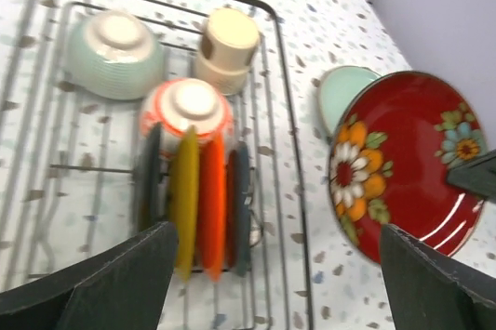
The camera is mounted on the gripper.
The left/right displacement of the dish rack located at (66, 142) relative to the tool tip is 24 centimeters to the left.
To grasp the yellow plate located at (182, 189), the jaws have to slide left.
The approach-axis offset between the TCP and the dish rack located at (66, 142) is 21 centimeters.
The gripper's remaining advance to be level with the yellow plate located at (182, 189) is 10 centimeters.
